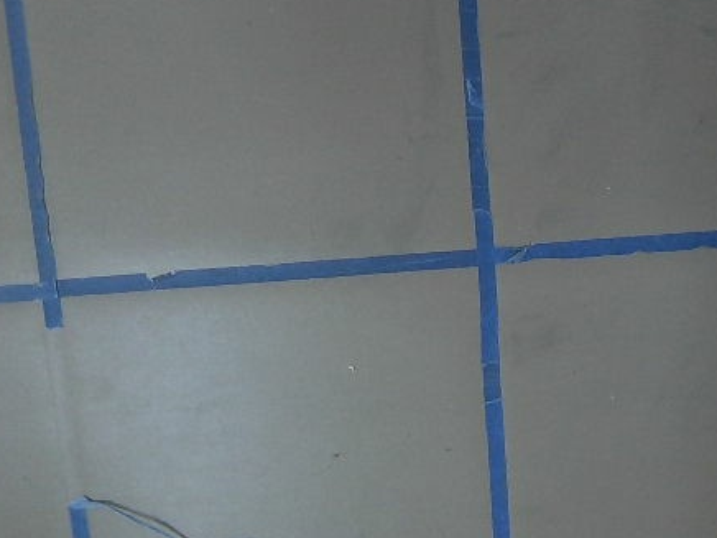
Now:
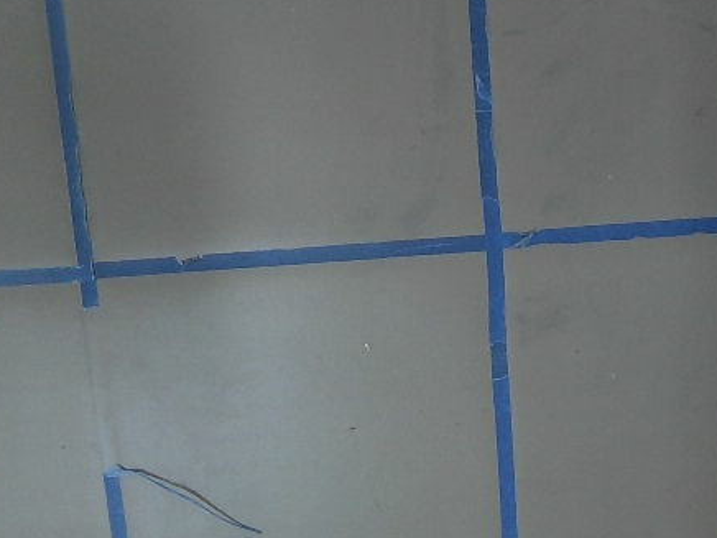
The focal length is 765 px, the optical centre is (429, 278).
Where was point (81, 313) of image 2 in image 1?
[44, 334]
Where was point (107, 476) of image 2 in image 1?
[73, 508]
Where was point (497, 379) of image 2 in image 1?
[490, 402]
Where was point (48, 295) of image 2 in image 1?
[8, 315]
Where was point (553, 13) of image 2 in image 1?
[548, 16]
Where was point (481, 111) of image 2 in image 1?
[472, 118]
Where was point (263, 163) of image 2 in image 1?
[240, 174]
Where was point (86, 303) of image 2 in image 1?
[49, 323]
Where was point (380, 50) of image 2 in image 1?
[365, 53]
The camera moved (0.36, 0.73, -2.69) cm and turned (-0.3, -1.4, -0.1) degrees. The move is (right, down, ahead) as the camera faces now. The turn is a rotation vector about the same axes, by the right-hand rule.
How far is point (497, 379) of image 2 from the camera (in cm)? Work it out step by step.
In image 1: (490, 402)
Lens distortion: small
Without the rotation = (490, 402) rotated by (0.3, 1.4, 0.1) degrees = (509, 398)
Parallax in y = 398 − 379 = 19 px
Pixels from centre = 398 − 278 = 120 px
Depth = (focal length × move down − pixels from centre × move ahead) / parallax = (765 × 0.73 − 120 × (-2.69)) / 19 = (558.45 − (-322.8)) / 19 = 881.25 / 19 = 46.4 cm
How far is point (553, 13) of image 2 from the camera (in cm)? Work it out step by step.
In image 1: (548, 16)
Lens distortion: small
Without the rotation = (548, 16) rotated by (0.3, 1.4, 0.1) degrees = (568, 11)
Parallax in x = 568 − 553 = 15 px
Pixels from centre = 568 − 429 = 139 px
Depth = (focal length × move right − pixels from centre × move ahead) / parallax = (765 × 0.36 − 139 × (-2.69)) / 15 = (275.4 − (-373.91)) / 15 = 649.31 / 15 = 43.3 cm
